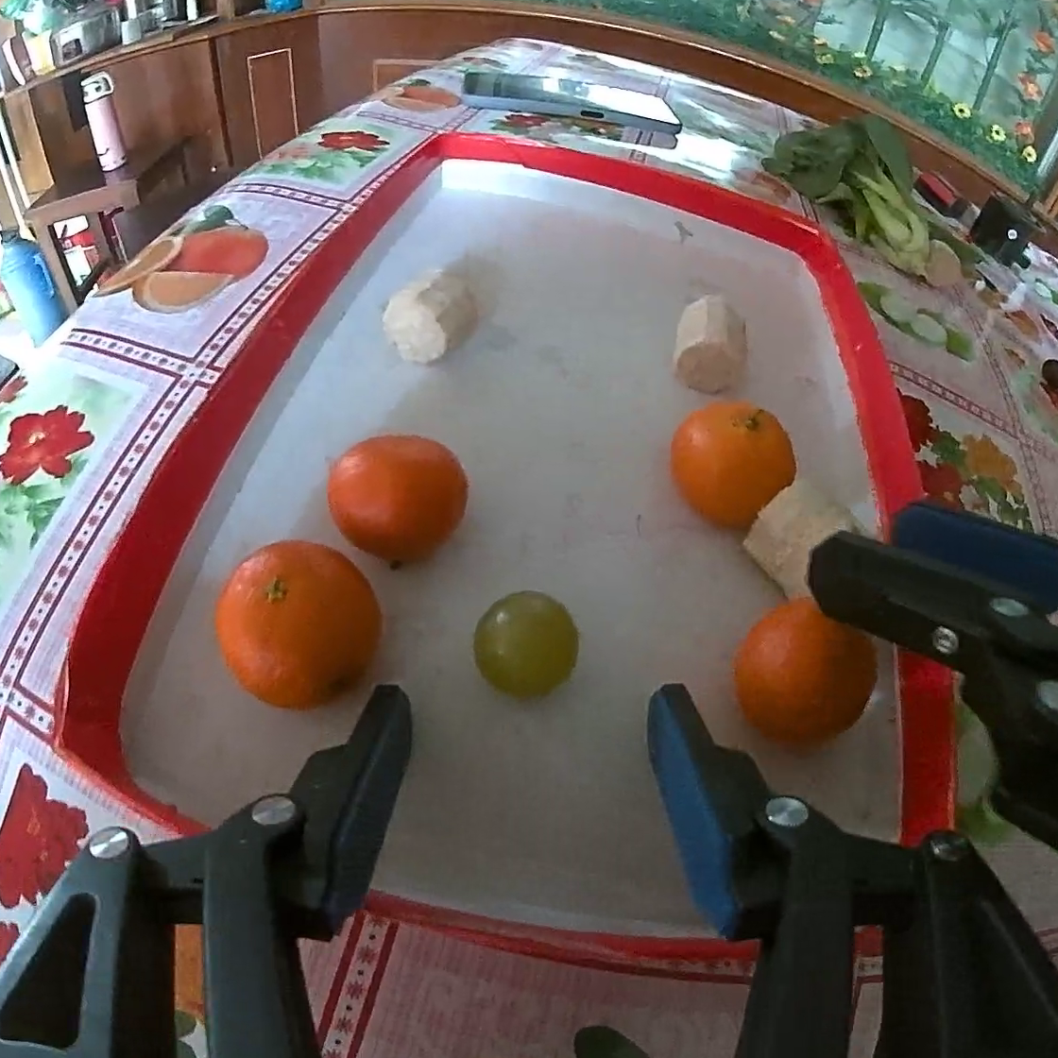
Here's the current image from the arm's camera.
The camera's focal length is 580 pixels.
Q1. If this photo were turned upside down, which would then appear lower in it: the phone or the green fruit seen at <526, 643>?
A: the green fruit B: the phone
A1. B

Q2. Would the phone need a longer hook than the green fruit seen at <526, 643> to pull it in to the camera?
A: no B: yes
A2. B

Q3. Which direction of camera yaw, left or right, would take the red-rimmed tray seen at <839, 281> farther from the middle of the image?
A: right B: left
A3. B

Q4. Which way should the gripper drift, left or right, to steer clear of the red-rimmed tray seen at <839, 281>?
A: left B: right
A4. A

